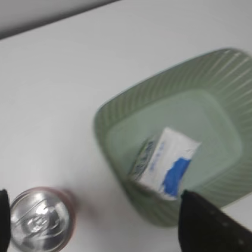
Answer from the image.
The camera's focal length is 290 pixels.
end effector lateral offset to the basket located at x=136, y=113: 6.7 cm right
